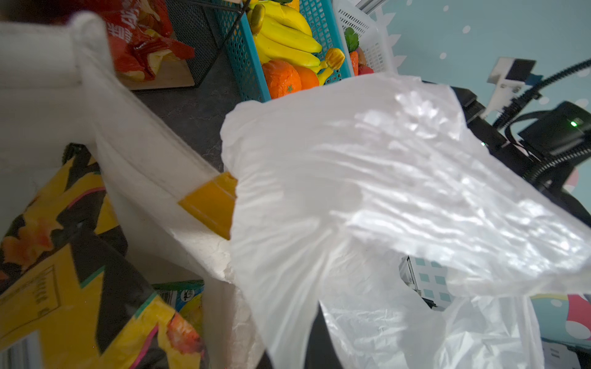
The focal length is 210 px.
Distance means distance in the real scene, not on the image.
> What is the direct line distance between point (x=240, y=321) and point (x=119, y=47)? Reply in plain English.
The straight-line distance between point (x=240, y=321) and point (x=119, y=47) is 22.6 centimeters.
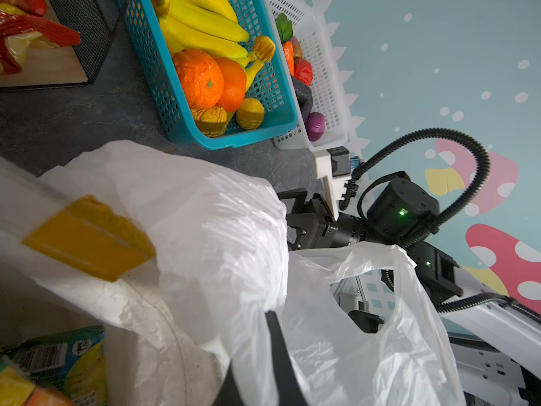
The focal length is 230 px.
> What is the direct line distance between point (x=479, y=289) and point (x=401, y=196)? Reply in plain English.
The straight-line distance between point (x=479, y=289) and point (x=401, y=196) is 17.4 centimeters.
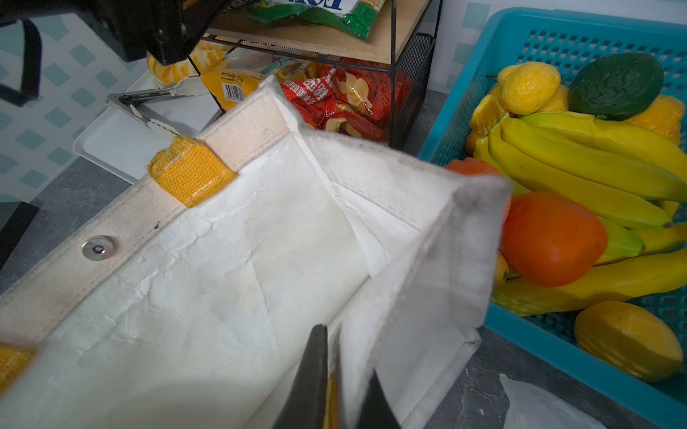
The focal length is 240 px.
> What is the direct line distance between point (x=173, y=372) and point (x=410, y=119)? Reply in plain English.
The straight-line distance between point (x=173, y=372) and point (x=410, y=119) is 38.4 centimeters.
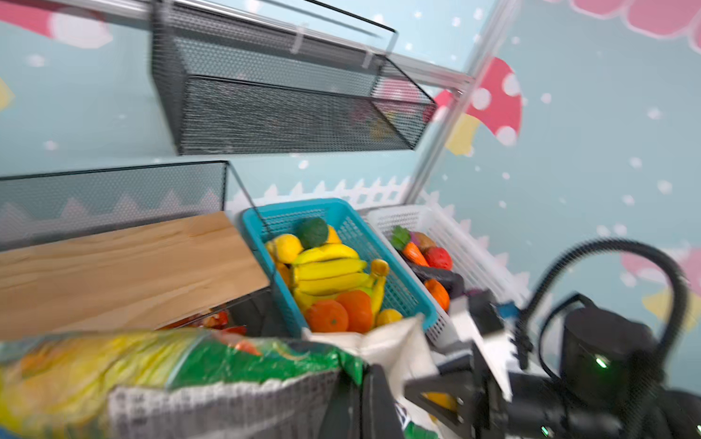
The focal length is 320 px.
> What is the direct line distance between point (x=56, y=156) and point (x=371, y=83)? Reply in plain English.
The straight-line distance between point (x=56, y=156) and point (x=371, y=83) is 47.3 centimeters.
